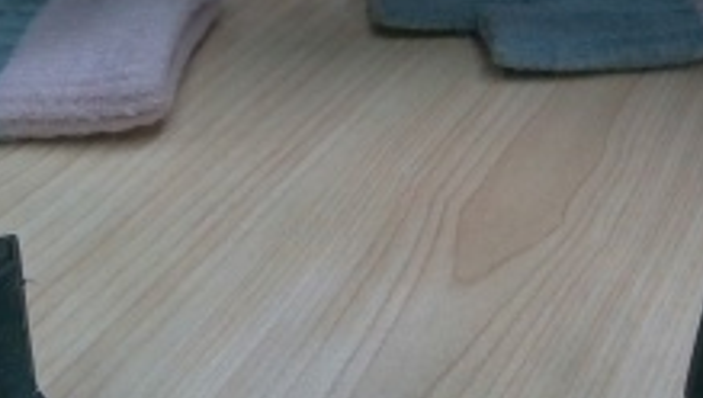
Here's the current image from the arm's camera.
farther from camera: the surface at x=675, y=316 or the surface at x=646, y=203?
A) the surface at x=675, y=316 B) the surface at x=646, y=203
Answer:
B
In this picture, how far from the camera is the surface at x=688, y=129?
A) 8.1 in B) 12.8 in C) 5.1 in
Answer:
A
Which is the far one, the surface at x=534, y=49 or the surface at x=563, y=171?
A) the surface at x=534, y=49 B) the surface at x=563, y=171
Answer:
A
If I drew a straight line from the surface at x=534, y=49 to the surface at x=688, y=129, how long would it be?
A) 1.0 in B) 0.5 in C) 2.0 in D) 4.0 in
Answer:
C
